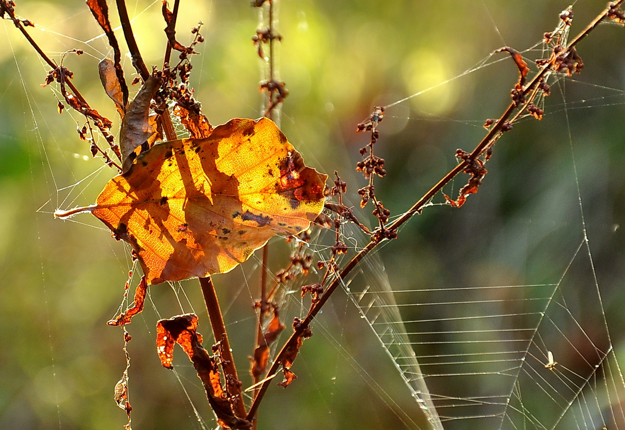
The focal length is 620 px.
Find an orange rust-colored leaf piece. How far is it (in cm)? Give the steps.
Location: (210, 199)
Edge pixels: (57, 216), (325, 175)
Size in the image = sqrt((325 - 57)^2 + (216 - 175)^2) = 271 px
Physical size ≈ 7.9 cm
Distance = focal length * physical size / size in the image = 620 * 7.9 / 271 = 18.1 cm
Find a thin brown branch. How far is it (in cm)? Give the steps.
Location: (224, 343)
Edge pixels: (204, 277), (241, 417)
Size in the image = sqrt((241 - 204)^2 + (417 - 277)^2) = 145 px
Physical size ≈ 4.6 cm
Distance = focal length * physical size / size in the image = 620 * 4.6 / 145 = 19.7 cm
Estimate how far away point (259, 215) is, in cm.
18.3
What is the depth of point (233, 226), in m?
0.181
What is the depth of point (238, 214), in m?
0.182
